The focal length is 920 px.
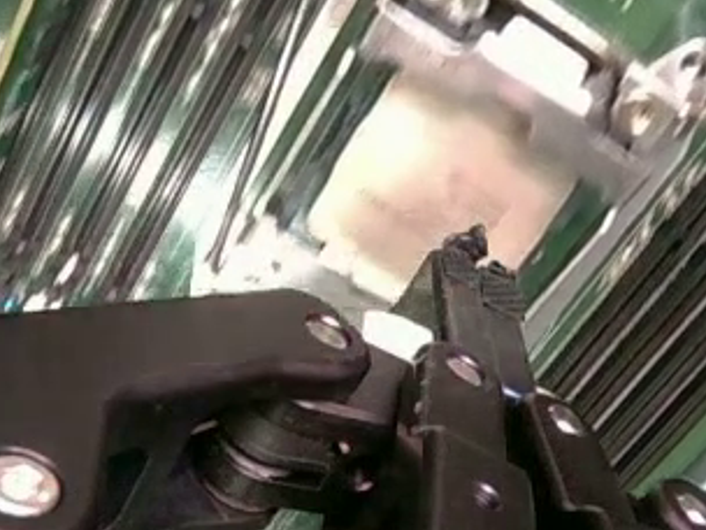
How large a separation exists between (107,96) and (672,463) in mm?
150

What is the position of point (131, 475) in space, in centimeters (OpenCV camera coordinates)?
(-2.3, 2.2, 9.6)

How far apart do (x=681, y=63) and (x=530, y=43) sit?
32mm

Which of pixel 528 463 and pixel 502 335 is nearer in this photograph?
pixel 528 463

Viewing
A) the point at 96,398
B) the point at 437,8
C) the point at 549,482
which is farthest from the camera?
the point at 437,8

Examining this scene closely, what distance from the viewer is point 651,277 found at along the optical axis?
0.639ft

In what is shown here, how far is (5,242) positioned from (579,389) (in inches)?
4.98

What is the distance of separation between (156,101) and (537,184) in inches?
2.97

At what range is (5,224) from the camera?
0.620 feet

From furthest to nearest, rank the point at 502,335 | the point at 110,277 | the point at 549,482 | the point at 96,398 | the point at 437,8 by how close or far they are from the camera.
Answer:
the point at 110,277 > the point at 437,8 > the point at 502,335 > the point at 549,482 > the point at 96,398

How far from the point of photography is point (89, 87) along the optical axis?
0.593 ft

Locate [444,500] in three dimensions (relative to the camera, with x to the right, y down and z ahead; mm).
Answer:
(9, 23, 87)

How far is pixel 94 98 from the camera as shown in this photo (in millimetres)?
182

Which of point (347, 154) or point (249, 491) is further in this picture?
point (347, 154)

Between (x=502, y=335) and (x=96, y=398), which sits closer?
(x=96, y=398)

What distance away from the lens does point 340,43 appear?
17.7 centimetres

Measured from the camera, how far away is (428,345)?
0.126m

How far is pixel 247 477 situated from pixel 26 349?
3.4 cm

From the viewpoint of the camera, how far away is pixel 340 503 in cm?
11.4

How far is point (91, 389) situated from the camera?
0.275 feet

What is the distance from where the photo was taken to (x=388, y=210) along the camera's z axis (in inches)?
7.26

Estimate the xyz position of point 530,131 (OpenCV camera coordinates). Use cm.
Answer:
(3.4, -2.5, 17.8)

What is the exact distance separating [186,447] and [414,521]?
0.036m
